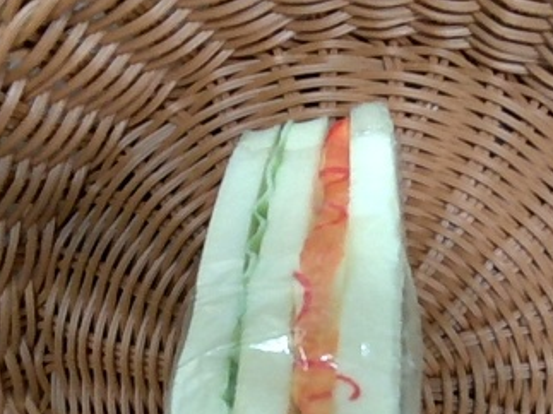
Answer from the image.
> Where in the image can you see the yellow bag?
not found
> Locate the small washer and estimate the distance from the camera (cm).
not found
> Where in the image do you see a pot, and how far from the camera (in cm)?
no pot in view
